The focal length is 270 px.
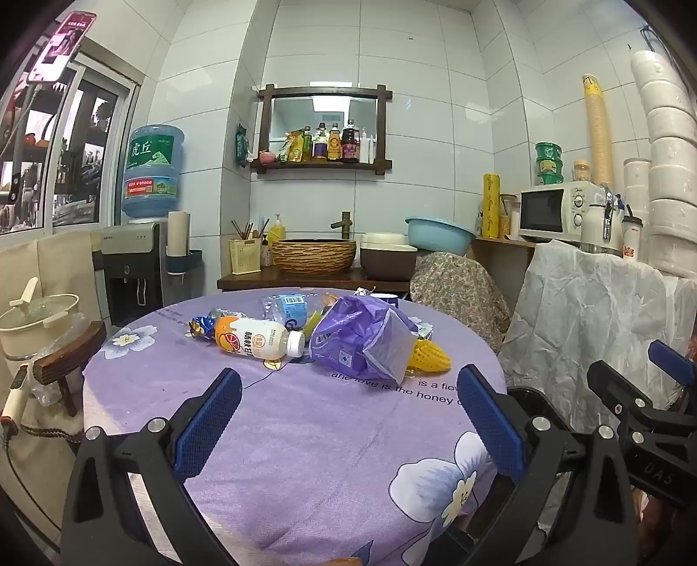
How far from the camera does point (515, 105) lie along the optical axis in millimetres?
1024

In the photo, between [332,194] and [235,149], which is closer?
[235,149]

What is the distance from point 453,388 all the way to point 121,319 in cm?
117.7

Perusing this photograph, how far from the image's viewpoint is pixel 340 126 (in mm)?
1289

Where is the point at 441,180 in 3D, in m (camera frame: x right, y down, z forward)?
(0.536, -0.656, 1.400)

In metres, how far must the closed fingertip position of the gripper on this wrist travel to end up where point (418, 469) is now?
0.16

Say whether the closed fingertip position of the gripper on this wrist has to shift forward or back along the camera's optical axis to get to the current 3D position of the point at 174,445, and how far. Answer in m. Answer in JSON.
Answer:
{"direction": "back", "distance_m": 0.072}

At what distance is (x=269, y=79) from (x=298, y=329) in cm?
156.8

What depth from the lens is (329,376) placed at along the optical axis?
0.36 m

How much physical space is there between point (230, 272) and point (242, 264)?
0.08 m

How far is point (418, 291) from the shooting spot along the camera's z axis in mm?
1045

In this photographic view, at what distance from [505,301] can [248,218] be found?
1.51 meters

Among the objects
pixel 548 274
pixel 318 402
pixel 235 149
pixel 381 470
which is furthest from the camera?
pixel 235 149

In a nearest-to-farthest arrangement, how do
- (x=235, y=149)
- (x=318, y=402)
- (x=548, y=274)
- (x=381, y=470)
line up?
(x=381, y=470), (x=318, y=402), (x=548, y=274), (x=235, y=149)

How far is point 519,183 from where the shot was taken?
1161 millimetres

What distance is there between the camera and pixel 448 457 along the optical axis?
0.696 ft

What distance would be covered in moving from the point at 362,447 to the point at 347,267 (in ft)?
3.19

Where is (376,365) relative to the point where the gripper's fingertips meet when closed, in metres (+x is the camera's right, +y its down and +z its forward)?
(0.031, 0.047, 0.166)

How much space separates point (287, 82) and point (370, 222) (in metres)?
1.02

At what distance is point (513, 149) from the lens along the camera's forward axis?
45.57 inches

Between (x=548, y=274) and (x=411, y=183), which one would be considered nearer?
(x=548, y=274)

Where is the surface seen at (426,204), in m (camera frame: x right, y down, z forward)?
(0.441, -0.504, 1.432)

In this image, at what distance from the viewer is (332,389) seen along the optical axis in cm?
33.0

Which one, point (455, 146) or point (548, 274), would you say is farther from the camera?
point (455, 146)

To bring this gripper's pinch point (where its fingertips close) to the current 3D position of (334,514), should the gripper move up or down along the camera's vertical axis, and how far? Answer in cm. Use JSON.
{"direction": "down", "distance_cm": 13.7}

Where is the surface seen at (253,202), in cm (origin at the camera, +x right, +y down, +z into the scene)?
(-53.3, -50.8, 137.2)

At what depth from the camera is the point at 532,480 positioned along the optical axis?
0.134 ft
